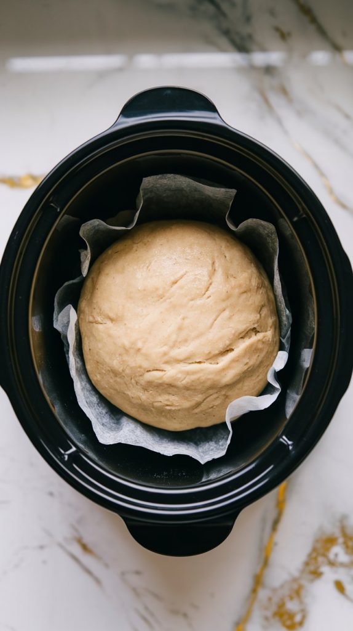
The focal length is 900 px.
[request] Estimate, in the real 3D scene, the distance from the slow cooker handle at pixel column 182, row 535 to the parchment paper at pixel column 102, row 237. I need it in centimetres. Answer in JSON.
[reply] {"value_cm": 25.1}
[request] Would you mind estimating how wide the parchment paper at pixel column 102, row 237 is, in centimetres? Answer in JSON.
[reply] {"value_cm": 22.5}
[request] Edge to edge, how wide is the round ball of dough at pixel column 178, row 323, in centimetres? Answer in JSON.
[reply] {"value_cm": 16.7}
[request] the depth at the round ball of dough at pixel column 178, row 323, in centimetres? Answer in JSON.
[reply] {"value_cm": 72.3}
